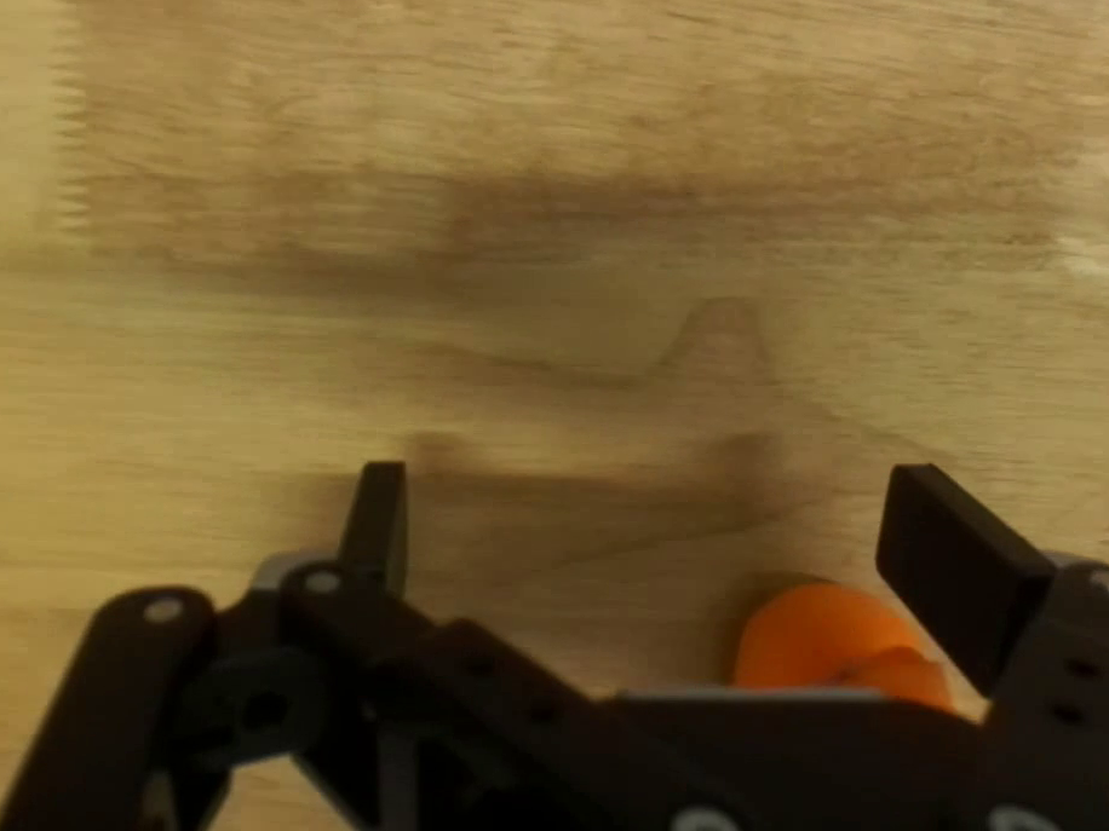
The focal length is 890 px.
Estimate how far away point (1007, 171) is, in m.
0.179
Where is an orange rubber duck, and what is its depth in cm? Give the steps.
Location: (819, 642)
Endpoints: (744, 629), (925, 652)
Size in the image = √((925 - 744)² + (652 - 629)²) = 182 px
True size ≈ 3.7 cm
Depth = focal length × true size / size in the image = 890 × 3.7 / 182 = 18.1 cm
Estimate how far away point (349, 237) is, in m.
0.185
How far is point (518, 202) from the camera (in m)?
0.183
